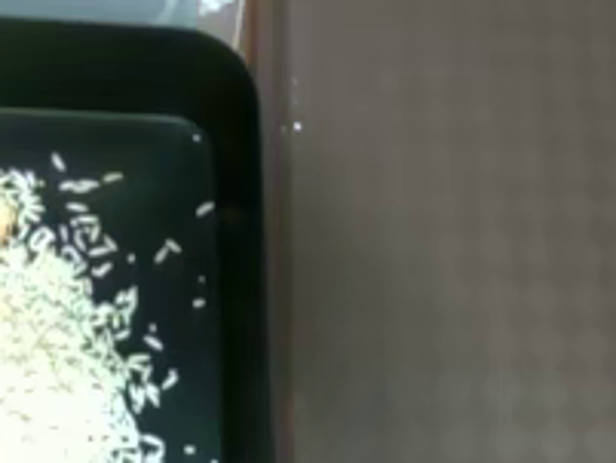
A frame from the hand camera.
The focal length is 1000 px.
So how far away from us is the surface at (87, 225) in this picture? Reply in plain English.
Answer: The image puts the surface at (87, 225) at a depth of 333 mm.
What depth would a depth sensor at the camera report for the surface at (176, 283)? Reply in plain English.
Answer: The surface at (176, 283) appears at a camera distance of 332 mm.
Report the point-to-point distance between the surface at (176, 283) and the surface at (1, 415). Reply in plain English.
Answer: Measured in 3D, the distance from the surface at (176, 283) to the surface at (1, 415) is 71 mm.
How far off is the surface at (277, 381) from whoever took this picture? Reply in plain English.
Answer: The surface at (277, 381) has a depth from the camera of 298 mm.
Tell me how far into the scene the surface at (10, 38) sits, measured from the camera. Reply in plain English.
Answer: The estimated depth of the surface at (10, 38) from the camera is 319 mm.
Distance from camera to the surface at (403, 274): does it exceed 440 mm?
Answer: No.
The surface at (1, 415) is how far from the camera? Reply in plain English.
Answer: The surface at (1, 415) is at a depth of 298 mm.
